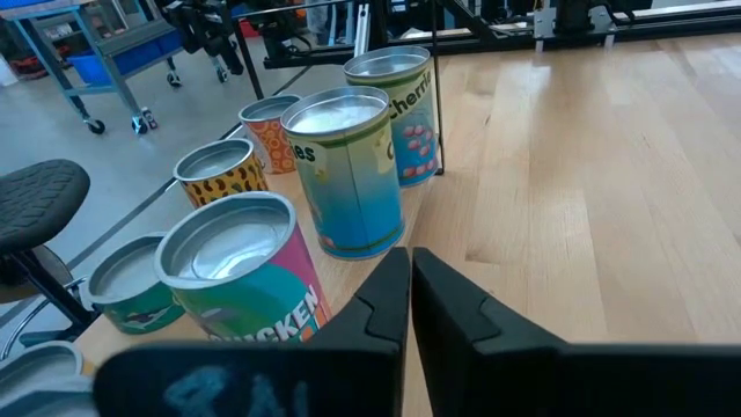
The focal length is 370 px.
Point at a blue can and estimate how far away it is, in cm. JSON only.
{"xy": [336, 123], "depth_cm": 21.7}
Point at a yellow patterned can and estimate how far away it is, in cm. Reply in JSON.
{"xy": [217, 173], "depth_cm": 29.7}
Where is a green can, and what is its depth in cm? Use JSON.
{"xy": [124, 290], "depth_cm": 24.4}
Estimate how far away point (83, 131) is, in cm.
264.0
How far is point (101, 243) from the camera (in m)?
1.51
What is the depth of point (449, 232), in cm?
33.8
